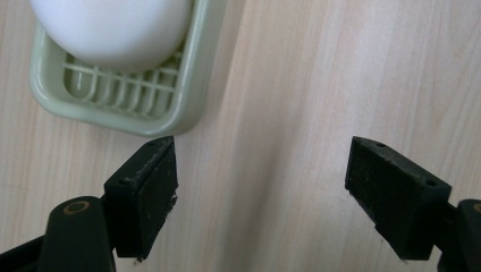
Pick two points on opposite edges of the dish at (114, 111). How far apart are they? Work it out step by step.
True size ≈ 9.5 cm
Edge pixels: (31, 88), (212, 64)
Apparent size = √((212 - 31)² + (88 - 64)²) = 183 px
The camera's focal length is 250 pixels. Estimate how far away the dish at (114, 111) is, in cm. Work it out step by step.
Depth = focal length · true size / apparent size = 250 · 9.5 / 183 = 13.0 cm
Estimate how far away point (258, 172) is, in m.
0.154
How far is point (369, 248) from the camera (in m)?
0.153
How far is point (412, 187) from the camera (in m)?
0.066
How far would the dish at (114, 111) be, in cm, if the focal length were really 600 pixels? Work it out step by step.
Depth = focal length · true size / apparent size = 600 · 9.5 / 183 = 31.1 cm
